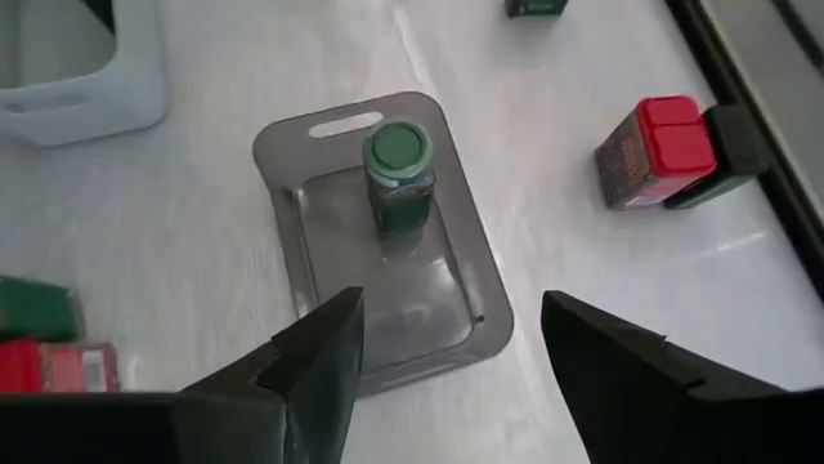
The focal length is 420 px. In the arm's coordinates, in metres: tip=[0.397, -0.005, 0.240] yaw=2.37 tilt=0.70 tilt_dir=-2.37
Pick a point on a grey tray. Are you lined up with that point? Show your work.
Grey tray: pixel (435, 304)
Spot straight below the gripper: (419, 358)
Offset right in the picture ≈ 0.014 m
Offset up in the picture ≈ 0.043 m
Picture right, in the arm's axes = (cos(yaw), sin(yaw)) = (cos(2.37), sin(2.37)) = (-0.717, 0.697)
Picture up, in the arm's axes = (-sin(yaw), cos(yaw)) = (-0.697, -0.717)
Move = offset right × picture right + offset up × picture up = 0.014 × (-0.717, 0.697) + 0.043 × (-0.697, -0.717) = (-0.040, -0.021) m
Goal = tip + move = (0.397, -0.005) + (-0.040, -0.021) = (0.357, -0.026) m
Distance to move = √((-0.040)² + (-0.021)²) = 0.045 m
Lined up (within 0.02 m)? 0.045 ≥ 0.02, so no
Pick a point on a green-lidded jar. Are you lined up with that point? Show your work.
Green-lidded jar: pixel (399, 142)
Spot straight below the gripper: (419, 358)
Offset right in the picture ≈ -0.015 m
Offset up in the picture ≈ 0.125 m
Picture right, in the arm's axes = (cos(yaw), sin(yaw)) = (cos(2.37), sin(2.37)) = (-0.717, 0.697)
Picture up, in the arm's axes = (-sin(yaw), cos(yaw)) = (-0.697, -0.717)
Move = offset right × picture right + offset up × picture up = -0.015 × (-0.717, 0.697) + 0.125 × (-0.697, -0.717) = (-0.076, -0.100) m
Goal = tip + move = (0.397, -0.005) + (-0.076, -0.100) = (0.321, -0.105) m
Distance to move = √((-0.076)² + (-0.100)²) = 0.126 m
Lined up (within 0.02 m)? 0.126 ≥ 0.02, so no
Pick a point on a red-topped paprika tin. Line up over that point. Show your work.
Red-topped paprika tin: pixel (653, 155)
Spot straight below the gripper: (419, 358)
Offset right in the picture ≈ 0.172 m
Offset up in the picture ≈ 0.140 m
Picture right, in the arm's axes = (cos(yaw), sin(yaw)) = (cos(2.37), sin(2.37)) = (-0.717, 0.697)
Picture up, in the arm's axes = (-sin(yaw), cos(yaw)) = (-0.697, -0.717)
Move = offset right × picture right + offset up × picture up = 0.172 × (-0.717, 0.697) + 0.140 × (-0.697, -0.717) = (-0.221, 0.020) m
Goal = tip + move = (0.397, -0.005) + (-0.221, 0.020) = (0.176, 0.015) m
Distance to move = √((-0.221)² + 0.020²) = 0.222 m
Lined up before moving (within 0.02 m)? 0.222 ≥ 0.02, so no
